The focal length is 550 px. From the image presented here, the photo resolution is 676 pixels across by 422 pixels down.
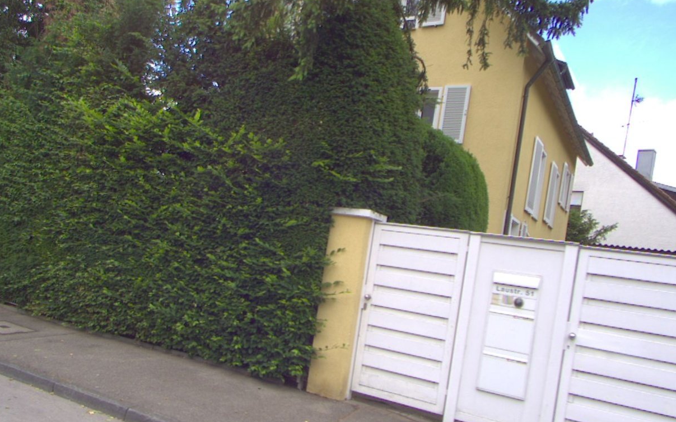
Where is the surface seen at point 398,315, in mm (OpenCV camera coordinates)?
(635, 1075, 5909)

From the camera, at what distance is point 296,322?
19.7 ft

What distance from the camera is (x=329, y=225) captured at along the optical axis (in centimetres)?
609

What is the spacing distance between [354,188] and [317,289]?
1.12 metres

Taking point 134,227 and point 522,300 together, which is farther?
point 134,227

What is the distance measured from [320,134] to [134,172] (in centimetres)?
256

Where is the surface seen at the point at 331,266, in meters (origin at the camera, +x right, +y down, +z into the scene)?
(-0.08, 0.59, 6.12)

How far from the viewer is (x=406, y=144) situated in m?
6.79

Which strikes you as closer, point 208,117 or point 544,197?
point 208,117

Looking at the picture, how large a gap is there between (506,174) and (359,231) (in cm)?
765

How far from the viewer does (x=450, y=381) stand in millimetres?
5588

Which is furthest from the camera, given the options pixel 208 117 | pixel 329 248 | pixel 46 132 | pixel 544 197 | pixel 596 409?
pixel 544 197

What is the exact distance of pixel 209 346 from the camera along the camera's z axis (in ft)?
21.8

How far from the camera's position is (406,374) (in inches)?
226

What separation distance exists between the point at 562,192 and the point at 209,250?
15.8 m

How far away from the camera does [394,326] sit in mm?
5897

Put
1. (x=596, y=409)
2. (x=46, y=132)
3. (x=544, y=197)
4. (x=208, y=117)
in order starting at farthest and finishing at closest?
1. (x=544, y=197)
2. (x=46, y=132)
3. (x=208, y=117)
4. (x=596, y=409)

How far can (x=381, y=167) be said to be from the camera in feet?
20.2

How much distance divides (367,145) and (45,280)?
5.37 metres

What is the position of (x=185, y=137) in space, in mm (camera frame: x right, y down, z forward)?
(-1921, -885, 6873)

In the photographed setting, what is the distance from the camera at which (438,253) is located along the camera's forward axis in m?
5.86

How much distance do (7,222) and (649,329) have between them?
870cm

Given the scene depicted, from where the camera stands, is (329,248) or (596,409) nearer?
(596,409)
